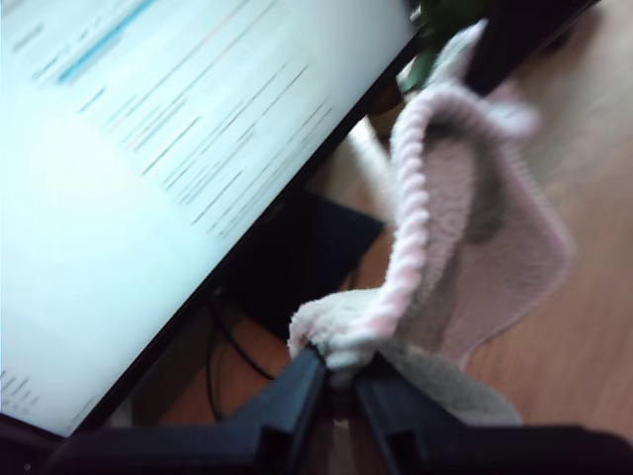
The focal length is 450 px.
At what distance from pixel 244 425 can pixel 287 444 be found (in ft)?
0.034

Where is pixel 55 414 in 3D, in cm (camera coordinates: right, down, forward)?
(-21.8, 14.0, 36.6)

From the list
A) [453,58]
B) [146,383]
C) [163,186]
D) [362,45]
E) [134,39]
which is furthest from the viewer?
[146,383]

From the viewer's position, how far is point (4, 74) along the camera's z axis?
278mm

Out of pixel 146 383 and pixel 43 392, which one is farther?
pixel 146 383

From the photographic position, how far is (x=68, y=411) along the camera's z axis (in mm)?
373

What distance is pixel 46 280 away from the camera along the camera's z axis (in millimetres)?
329

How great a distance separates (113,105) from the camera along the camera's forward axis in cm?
32.4

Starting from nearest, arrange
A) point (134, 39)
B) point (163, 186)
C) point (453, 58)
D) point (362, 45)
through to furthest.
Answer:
point (453, 58)
point (134, 39)
point (163, 186)
point (362, 45)

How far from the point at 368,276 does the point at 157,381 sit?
28.2 centimetres

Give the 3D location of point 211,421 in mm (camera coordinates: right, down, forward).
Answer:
(-118, 188, 473)

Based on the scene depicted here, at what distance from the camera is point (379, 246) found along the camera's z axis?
20.30 inches

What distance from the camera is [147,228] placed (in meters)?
0.368

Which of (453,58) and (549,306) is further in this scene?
(549,306)

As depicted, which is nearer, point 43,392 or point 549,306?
point 43,392

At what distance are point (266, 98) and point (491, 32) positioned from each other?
25.5 cm

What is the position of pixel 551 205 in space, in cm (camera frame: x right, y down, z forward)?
(23.0, -3.8, 45.4)

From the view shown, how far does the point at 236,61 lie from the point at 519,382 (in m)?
0.356

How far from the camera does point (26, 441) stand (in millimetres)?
351

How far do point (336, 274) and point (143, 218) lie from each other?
223 millimetres

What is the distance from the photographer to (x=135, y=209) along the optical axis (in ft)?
1.170

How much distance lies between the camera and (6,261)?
0.309 metres

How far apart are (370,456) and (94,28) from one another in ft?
1.075
